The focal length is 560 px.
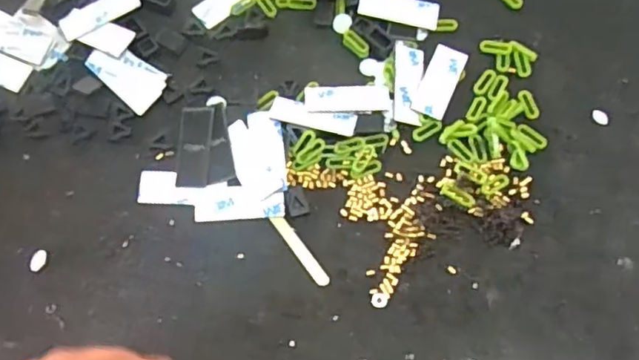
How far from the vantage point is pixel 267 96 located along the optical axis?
0.349 m

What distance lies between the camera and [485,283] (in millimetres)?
317

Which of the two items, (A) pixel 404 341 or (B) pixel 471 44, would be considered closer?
(A) pixel 404 341

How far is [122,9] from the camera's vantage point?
0.358m

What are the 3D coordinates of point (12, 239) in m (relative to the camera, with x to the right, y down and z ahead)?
(-0.177, 0.034, 0.318)

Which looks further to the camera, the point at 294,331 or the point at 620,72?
the point at 620,72

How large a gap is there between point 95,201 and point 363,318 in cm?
16.9

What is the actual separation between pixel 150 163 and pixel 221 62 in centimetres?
7.9

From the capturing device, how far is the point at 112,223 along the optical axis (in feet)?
1.058

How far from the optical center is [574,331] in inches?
12.32

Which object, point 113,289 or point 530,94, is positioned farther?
point 530,94

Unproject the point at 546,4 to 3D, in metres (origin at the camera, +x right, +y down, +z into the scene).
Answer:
(0.148, -0.114, 0.377)

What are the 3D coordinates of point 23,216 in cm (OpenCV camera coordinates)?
(-17.3, 2.1, 32.2)

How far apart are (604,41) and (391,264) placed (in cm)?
20.4

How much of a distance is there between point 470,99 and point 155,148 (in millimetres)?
194

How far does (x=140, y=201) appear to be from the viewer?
0.326 meters

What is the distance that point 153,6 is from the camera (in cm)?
36.1

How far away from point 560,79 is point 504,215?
101 millimetres

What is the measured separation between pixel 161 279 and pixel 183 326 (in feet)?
0.095

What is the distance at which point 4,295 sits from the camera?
30.6cm

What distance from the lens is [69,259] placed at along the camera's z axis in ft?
1.031
